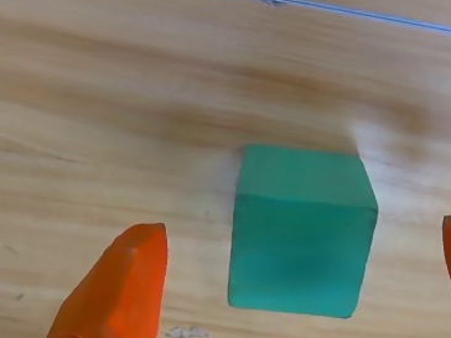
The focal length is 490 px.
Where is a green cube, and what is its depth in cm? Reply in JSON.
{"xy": [305, 218], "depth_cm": 13.8}
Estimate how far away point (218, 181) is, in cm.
17.7
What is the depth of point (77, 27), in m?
0.15
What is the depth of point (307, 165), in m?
0.16
